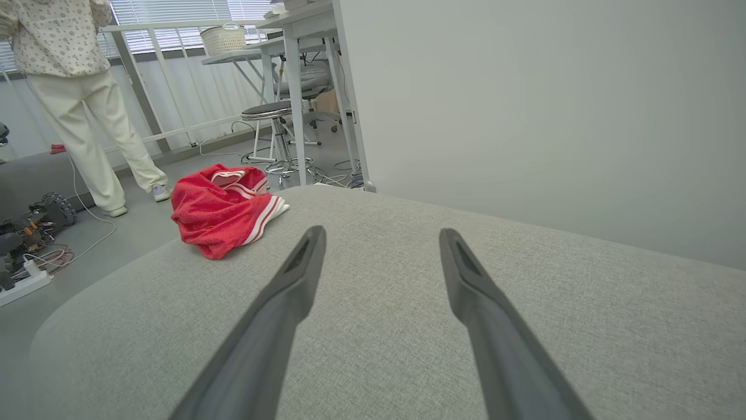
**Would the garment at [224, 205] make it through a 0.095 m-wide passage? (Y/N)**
N.

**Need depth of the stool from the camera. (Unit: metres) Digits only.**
1.369

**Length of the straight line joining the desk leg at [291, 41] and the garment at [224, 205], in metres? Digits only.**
0.912

